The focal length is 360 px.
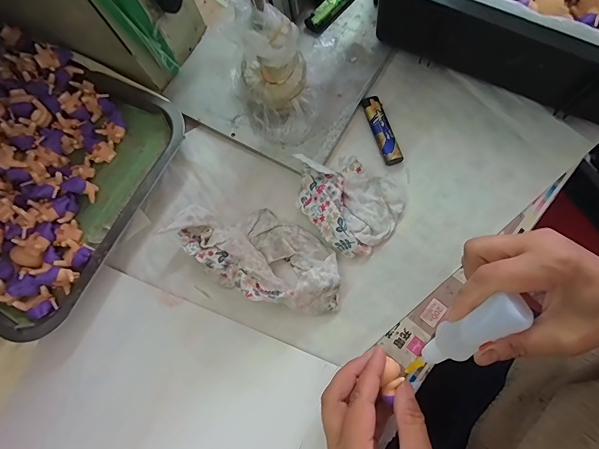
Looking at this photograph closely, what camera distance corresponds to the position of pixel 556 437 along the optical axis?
283mm

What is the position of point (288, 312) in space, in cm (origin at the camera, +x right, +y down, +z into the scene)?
(-1.0, 8.4, 34.2)

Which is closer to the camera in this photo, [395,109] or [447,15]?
[447,15]

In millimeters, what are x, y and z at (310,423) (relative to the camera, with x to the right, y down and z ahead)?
(10, 171, 307)

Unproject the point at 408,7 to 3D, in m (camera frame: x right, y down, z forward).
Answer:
(0.102, -0.200, 0.324)

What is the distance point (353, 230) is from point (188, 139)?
21.1cm

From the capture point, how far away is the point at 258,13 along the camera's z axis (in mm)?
277

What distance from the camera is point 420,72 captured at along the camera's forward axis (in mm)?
396

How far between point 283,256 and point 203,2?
34.3 centimetres

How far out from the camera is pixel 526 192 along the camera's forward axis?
1.137 ft

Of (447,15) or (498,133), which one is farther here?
(498,133)

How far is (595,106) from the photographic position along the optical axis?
32.2cm

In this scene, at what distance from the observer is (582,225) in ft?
1.728

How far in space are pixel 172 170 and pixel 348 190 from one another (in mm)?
194

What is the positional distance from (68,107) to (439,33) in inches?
15.14

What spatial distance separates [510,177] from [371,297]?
0.189m

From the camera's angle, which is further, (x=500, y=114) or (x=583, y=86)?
(x=500, y=114)

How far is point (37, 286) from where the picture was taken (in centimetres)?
34.4

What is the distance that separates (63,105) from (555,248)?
18.20 inches

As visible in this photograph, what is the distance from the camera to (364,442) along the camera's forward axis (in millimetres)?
249

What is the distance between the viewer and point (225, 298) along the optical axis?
13.90 inches
